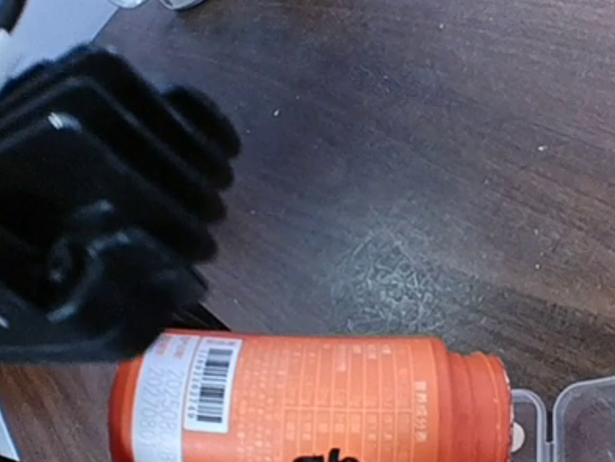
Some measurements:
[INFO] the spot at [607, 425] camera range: 0.153 m.
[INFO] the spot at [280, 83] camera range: 0.325 m.
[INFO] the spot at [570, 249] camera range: 0.188 m.
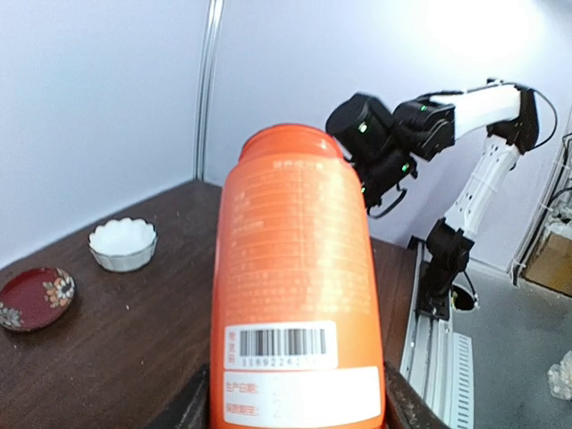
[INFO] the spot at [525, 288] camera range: 0.625 m.
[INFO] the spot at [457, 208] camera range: 0.501 m.
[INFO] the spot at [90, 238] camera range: 0.481 m.
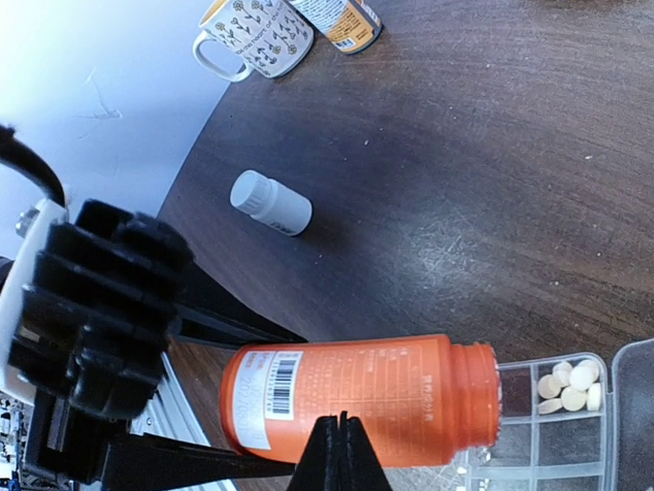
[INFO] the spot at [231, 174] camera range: 0.388 m.
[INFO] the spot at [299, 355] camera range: 0.126 m.
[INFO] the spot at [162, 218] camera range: 0.506 m.
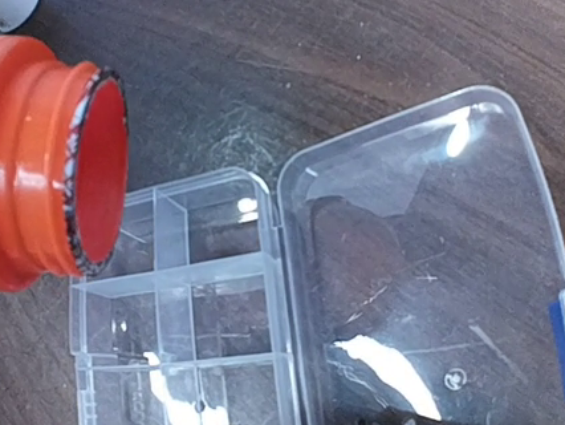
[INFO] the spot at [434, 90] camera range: 0.132 m.
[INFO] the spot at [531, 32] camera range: 0.129 m.
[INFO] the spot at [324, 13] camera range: 0.155 m.
